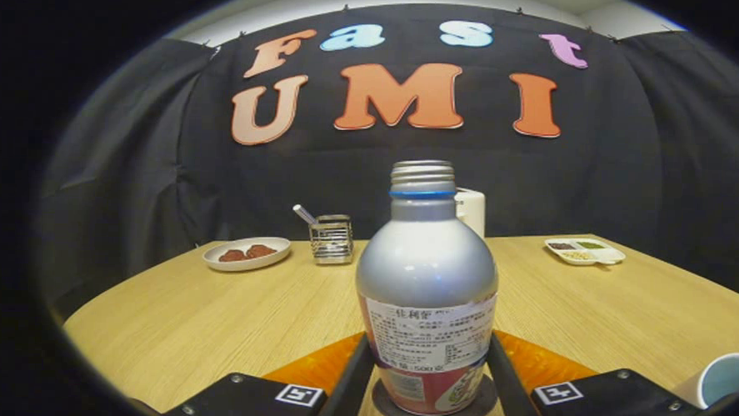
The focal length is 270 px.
Query: Compute the depth of point (290, 373) in camera coordinates. Round it. Tell me briefly.
Result: Its depth is about 9 centimetres.
Query: the depth at point (411, 223)? Round it. Tell me briefly.
Result: It's roughly 11 centimetres from the lens.
Query: What is the depth value of the silver bottle? Round it. Tell me briefly.
Result: 9 centimetres or so.
